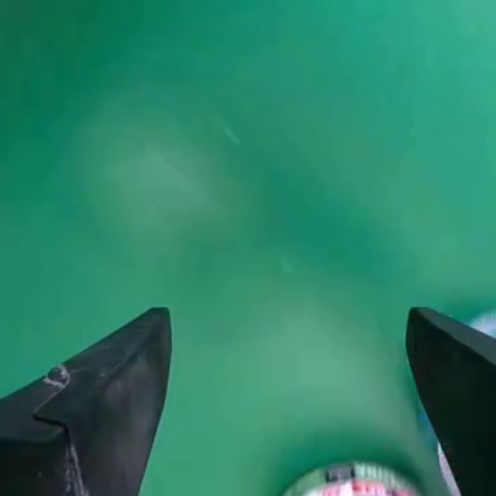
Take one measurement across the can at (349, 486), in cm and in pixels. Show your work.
Real size ≈ 5.7 cm
Endpoints: (290, 486), (412, 486)
Apparent size = 412 - 290 = 122 px
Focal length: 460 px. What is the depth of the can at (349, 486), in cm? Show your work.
Distance from the camera = focal length × real size / apparent size = 460 × 5.7 / 122 = 21.5 cm
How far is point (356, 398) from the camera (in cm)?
21.7
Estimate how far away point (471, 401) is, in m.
0.08
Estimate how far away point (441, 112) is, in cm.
19.6
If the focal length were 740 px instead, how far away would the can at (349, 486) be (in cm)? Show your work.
Distance from the camera = focal length × real size / apparent size = 740 × 5.7 / 122 = 34.6 cm
